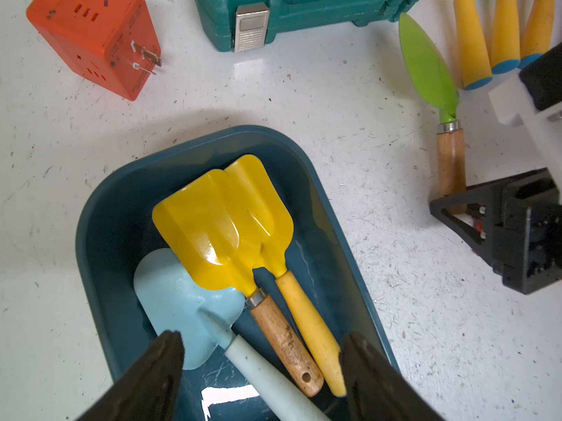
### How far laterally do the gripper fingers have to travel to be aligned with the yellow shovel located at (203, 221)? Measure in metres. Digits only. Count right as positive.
-0.047

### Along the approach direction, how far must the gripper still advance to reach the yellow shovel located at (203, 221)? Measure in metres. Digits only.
0.102

